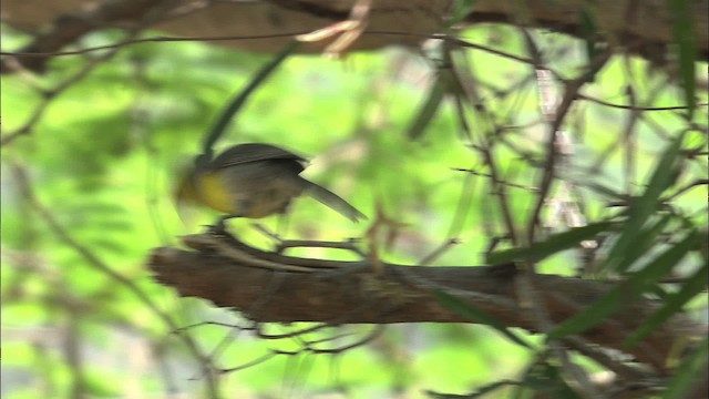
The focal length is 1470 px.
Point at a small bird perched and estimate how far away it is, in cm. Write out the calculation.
Position in the image: (256, 183)
Edge pixels: (183, 178), (365, 216)
Size in pixels = √((365 − 183)² + (216 − 178)²) = 186 px
Real size ≈ 11.6 cm
Depth = focal length × real size / size in pixels = 1470 × 11.6 / 186 = 91.7 cm
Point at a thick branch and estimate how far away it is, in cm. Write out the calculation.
Position in the image: (393, 292)
Edge pixels: (150, 265), (704, 331)
Size in pixels = √((704 − 150)² + (331 − 265)²) = 558 px
Real size ≈ 33.1 cm
Depth = focal length × real size / size in pixels = 1470 × 33.1 / 558 = 87.2 cm
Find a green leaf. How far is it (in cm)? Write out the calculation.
Position in the image: (625, 290)
Edge pixels: (547, 339), (697, 239)
Size in pixels = √((697 − 547)² + (339 − 239)²) = 180 px
Real size ≈ 9.8 cm
Depth = focal length × real size / size in pixels = 1470 × 9.8 / 180 = 80.0 cm
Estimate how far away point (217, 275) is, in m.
0.860
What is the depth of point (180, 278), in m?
0.858
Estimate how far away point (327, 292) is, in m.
0.865
